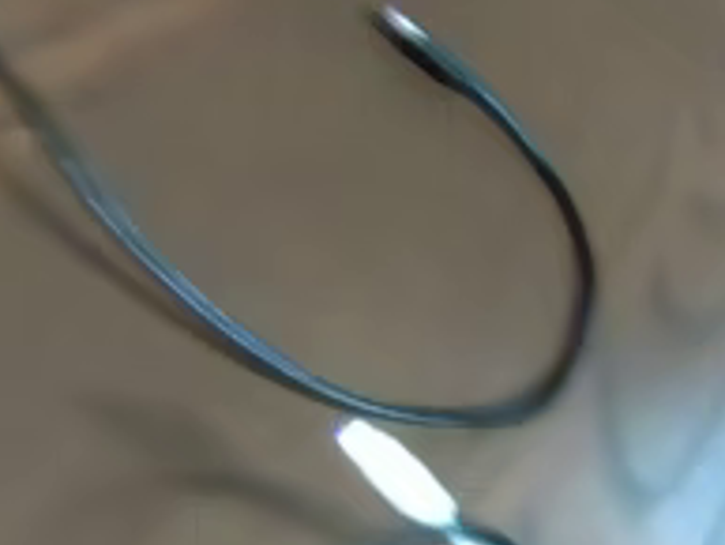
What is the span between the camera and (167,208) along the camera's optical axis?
34.8cm

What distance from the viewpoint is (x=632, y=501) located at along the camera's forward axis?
0.420 m

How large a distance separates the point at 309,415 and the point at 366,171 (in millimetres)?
102

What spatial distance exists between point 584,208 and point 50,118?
0.754ft

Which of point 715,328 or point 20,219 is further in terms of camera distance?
point 715,328

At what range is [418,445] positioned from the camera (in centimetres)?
36.7

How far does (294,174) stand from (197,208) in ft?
0.148

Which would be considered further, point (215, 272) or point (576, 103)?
point (576, 103)

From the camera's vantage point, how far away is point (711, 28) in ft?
2.119

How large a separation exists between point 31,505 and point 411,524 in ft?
0.387

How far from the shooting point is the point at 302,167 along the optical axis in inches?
15.50

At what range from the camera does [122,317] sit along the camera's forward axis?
1.047ft

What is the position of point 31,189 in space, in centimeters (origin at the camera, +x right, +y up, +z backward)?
(-8.9, 2.2, -31.9)

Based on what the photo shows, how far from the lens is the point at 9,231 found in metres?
0.309

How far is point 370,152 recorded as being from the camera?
16.52 inches

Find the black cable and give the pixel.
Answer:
(144, 242)

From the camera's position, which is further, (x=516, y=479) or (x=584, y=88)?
(x=584, y=88)

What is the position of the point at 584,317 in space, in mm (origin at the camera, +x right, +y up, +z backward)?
(78, -17, -452)
